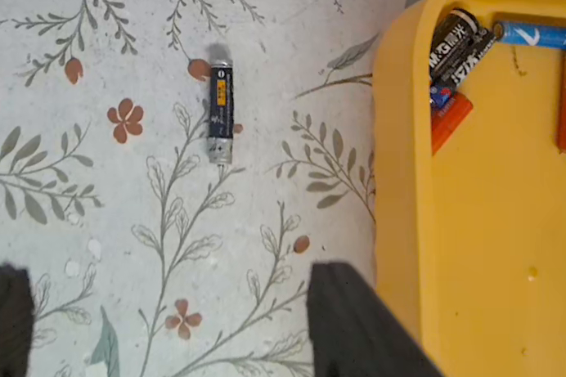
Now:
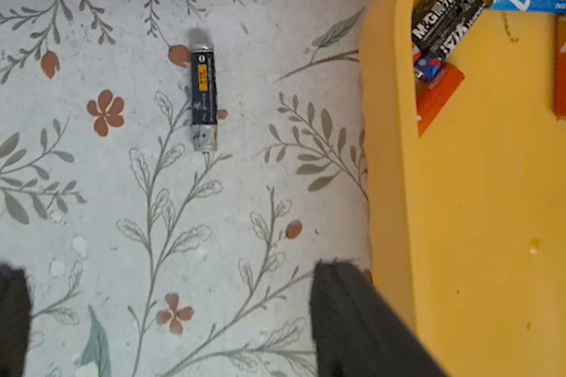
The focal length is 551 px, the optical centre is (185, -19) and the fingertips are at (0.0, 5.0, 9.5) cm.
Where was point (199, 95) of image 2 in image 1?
[217, 109]
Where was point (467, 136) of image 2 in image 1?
[473, 163]
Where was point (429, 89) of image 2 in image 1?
[439, 116]
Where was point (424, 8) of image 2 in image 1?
[439, 38]
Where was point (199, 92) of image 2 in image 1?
[216, 106]
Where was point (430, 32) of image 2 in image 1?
[442, 61]
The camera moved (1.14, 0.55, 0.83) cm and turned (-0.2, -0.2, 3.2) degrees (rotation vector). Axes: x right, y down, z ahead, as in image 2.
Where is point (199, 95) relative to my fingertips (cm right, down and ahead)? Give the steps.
In image 1: (217, 109)
Lens distortion: small
Corrected for the turn = (217, 109) rotated by (0.2, 0.2, -3.2) degrees = (226, 105)
Shift in x = 226 − 199 = 27 px
Pixels from centre = 226 − 185 = 41 px
Depth = (focal length × move right − pixels from centre × move ahead) ÷ shift = (551 × 1.14 − 41 × 0.83) ÷ 27 = (628.14 − 34.03) ÷ 27 = 594.11 ÷ 27 = 22.0 cm
Right of the camera ≈ 0.6 cm
Down from the camera ≈ 4.3 cm
Offset = (right, down, depth) − fingertips = (0.6, 4.3, 22.0) − (0.0, 5.0, 9.5) = (0.6, -0.7, 12.5) cm
Is that point where the fingertips would close? no
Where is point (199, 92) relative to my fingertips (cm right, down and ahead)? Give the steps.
In image 1: (216, 106)
Lens distortion: small
Corrected for the turn = (216, 106) rotated by (0.2, 0.2, -3.2) degrees = (225, 102)
Shift in x = 225 − 199 = 26 px
Pixels from centre = 225 − 185 = 40 px
Depth = (focal length × move right − pixels from centre × move ahead) ÷ shift = (551 × 1.14 − 40 × 0.83) ÷ 26 = (628.14 − 33.2) ÷ 26 = 594.94 ÷ 26 = 22.9 cm
Right of the camera ≈ 0.6 cm
Down from the camera ≈ 4.3 cm
Offset = (right, down, depth) − fingertips = (0.6, 4.3, 22.9) − (0.0, 5.0, 9.5) = (0.6, -0.7, 13.4) cm
Is that point where the fingertips would close? no
